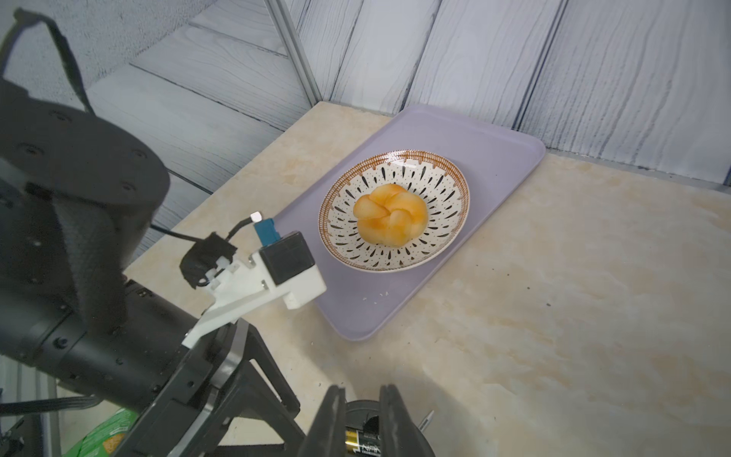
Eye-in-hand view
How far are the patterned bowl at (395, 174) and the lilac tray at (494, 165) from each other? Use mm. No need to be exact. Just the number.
140
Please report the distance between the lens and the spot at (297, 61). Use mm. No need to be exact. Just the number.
576
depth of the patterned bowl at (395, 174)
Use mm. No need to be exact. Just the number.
391
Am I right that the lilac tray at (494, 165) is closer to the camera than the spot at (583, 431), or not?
No.
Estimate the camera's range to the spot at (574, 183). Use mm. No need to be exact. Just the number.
319
